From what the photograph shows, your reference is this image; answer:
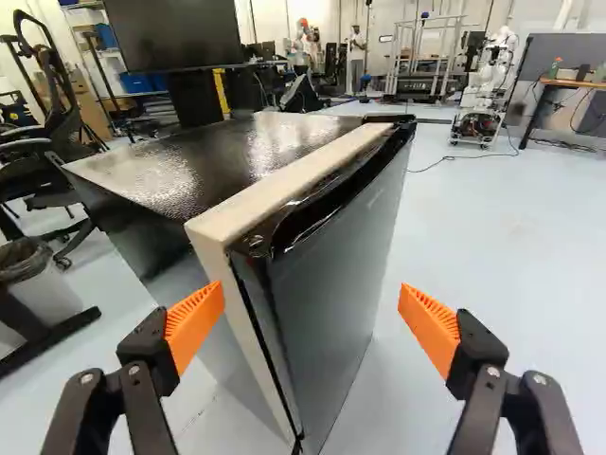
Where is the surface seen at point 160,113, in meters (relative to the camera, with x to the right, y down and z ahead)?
(-2.661, -2.179, 3.893)

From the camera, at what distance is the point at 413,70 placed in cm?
550.2

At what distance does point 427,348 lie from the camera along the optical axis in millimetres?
140

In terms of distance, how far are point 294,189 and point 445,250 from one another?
1342 mm

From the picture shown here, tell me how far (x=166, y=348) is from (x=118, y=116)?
199.51 inches

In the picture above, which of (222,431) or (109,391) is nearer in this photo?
(109,391)

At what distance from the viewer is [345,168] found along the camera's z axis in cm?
28.0

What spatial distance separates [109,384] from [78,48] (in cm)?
495.3

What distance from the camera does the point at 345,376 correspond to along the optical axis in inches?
23.82

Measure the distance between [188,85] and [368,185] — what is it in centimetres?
419.2

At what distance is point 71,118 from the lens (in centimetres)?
106.5

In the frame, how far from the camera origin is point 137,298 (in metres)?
1.099

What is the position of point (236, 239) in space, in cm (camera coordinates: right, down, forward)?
(-6.0, 0.1, 17.6)

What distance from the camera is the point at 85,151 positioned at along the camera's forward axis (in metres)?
1.195

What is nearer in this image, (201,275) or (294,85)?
(201,275)

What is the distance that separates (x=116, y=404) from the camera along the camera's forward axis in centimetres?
10.1

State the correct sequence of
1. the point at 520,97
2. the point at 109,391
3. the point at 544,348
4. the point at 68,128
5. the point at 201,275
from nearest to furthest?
1. the point at 109,391
2. the point at 201,275
3. the point at 544,348
4. the point at 68,128
5. the point at 520,97

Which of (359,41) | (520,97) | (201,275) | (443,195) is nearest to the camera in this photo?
(201,275)

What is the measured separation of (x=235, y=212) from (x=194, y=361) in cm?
89.6

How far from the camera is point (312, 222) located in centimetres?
20.6

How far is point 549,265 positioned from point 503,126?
274.8 cm

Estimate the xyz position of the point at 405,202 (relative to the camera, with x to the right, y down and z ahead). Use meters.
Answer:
(0.727, -0.276, 1.759)

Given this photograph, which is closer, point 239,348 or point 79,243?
point 239,348
